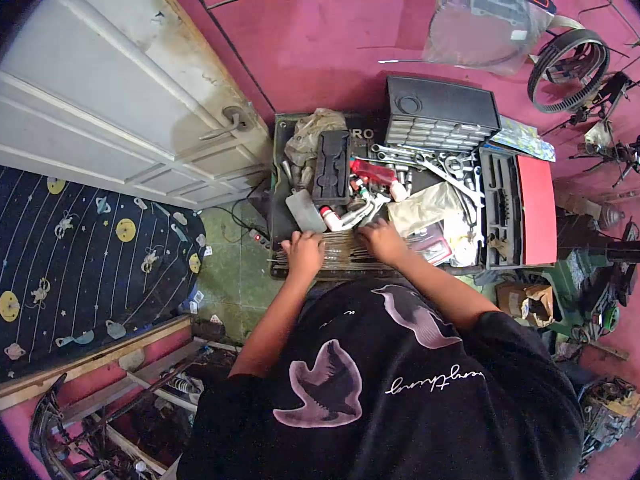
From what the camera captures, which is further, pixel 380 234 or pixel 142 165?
pixel 142 165

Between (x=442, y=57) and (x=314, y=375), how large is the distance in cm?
55.3

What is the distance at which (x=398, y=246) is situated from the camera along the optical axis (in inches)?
21.01

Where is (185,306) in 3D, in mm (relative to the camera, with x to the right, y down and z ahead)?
(-1002, 485, 1582)

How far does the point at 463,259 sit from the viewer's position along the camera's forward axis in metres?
0.648

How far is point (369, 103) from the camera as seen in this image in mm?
651

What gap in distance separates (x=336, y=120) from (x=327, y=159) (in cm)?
13.3

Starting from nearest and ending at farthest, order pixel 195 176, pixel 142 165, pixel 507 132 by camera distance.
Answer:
pixel 507 132 < pixel 142 165 < pixel 195 176

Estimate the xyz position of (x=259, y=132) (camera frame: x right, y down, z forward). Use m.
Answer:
(-0.195, -0.342, 0.721)

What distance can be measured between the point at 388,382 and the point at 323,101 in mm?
725

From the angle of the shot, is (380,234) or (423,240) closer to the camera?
(380,234)

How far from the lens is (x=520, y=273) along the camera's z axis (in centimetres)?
126.2

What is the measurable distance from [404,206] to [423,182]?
0.105 m

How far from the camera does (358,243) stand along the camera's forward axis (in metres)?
0.683

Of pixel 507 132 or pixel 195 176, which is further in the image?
pixel 195 176

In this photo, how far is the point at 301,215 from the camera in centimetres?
67.4

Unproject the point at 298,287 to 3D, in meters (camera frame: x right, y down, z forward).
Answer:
(-0.045, 0.100, 0.511)

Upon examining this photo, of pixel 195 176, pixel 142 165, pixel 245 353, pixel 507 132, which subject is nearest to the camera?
pixel 245 353

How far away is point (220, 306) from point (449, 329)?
152.9 centimetres

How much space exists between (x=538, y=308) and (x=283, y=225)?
1.529 m

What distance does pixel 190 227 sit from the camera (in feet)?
4.605

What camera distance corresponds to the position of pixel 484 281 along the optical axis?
1.303 metres

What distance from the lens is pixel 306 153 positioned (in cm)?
68.5
